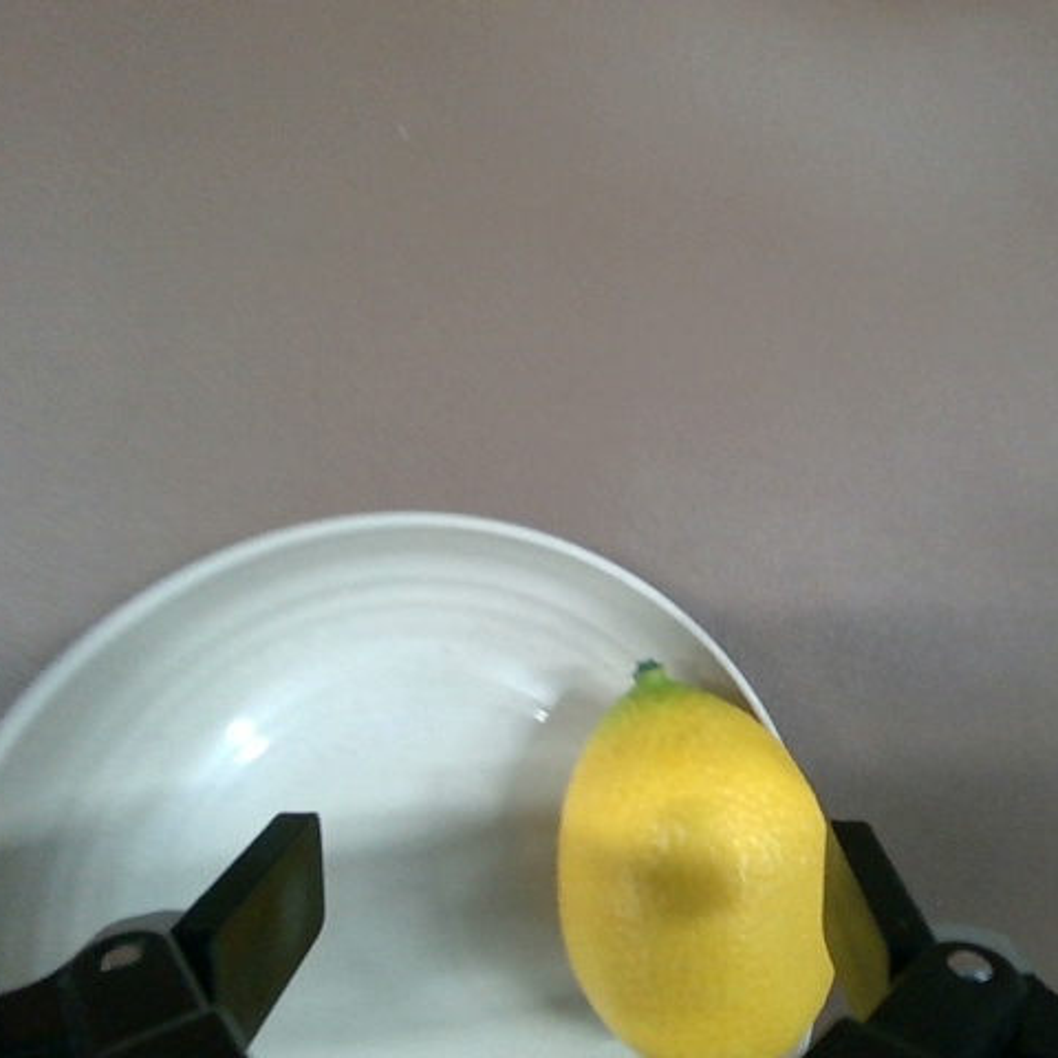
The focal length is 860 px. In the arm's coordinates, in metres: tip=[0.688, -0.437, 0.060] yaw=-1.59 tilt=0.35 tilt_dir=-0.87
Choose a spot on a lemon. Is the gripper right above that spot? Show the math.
Lemon: at (693, 884)
Going straight down, the gripper lands at: (554, 838)
Offset right in the picture ≈ 0.023 m
Offset up in the picture ≈ -0.006 m
Picture right, in the arm's axes = (cos(yaw), sin(yaw)) = (cos(-1.59), sin(-1.59)) = (-0.019, -1.000)
Picture up, in the arm's axes = (-sin(yaw), cos(yaw)) = (1.000, -0.019)
Move = offset right × picture right + offset up × picture up = 0.023 × (-0.019, -1.000) + (-0.006) × (1.000, -0.019) = (-0.006, -0.023) m
Goal = tip + move = (0.688, -0.437) + (-0.006, -0.023) = (0.682, -0.460) m
Distance to move = √((-0.006)² + (-0.023)²) = 0.024 m
Lined up (within 0.02 m)? 0.024 ≥ 0.02, so no
